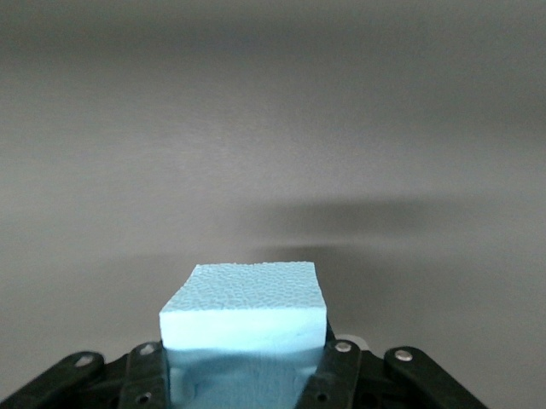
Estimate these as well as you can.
[request] Quick one: the surface at (x=343, y=366) or the surface at (x=84, y=149), which is farther out from the camera?
[reply] the surface at (x=84, y=149)
[request] Quick one: the blue block at (x=244, y=319) or the surface at (x=380, y=229), which is farther out from the camera?
[reply] the surface at (x=380, y=229)
[request] Please report the distance between the lens and the surface at (x=231, y=67).
[reply] 265 mm
[request] Let me know the depth of the surface at (x=194, y=20).
[reply] 262 mm
[request] camera to the surface at (x=178, y=266) distance pls
[reply] 283 mm
[request] More than 180 mm between the camera and the surface at (x=186, y=270)? Answer yes or no.
[reply] yes
[request] How much distance lies between the surface at (x=84, y=149) and the blue block at (x=244, y=319), point to point?
[reply] 238 mm
